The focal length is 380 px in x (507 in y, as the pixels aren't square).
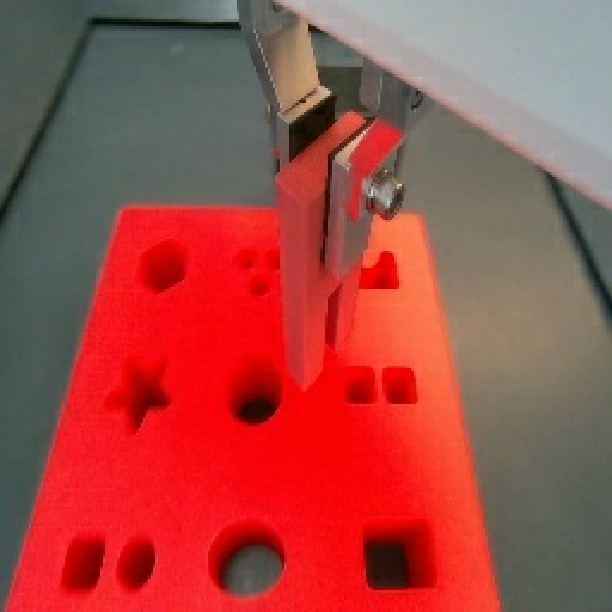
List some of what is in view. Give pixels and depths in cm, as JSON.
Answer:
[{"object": "block", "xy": [170, 515], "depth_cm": 18.7}, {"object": "peg", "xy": [307, 290], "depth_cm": 13.7}]

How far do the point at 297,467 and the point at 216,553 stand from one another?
0.053 metres

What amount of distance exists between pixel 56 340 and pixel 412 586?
0.921ft

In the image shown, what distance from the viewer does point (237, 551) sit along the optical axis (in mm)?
215

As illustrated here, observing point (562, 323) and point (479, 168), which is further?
point (479, 168)

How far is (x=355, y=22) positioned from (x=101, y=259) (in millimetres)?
306

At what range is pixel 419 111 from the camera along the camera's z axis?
95 mm

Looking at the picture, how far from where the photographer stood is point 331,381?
0.734 ft

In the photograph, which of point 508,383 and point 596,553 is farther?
point 508,383

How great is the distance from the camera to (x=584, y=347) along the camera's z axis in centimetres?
30.0

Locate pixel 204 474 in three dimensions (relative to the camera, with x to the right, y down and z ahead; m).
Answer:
(-0.050, 0.066, 0.197)

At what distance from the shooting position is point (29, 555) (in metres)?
0.177

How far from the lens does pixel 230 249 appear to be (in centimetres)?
26.5

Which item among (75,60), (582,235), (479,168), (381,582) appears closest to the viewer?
(381,582)

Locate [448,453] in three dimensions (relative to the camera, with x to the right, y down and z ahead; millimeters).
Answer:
(83, 60, 208)

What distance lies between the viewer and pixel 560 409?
10.85 inches

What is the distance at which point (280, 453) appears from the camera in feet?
0.668

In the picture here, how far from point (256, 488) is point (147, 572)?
6.6 centimetres
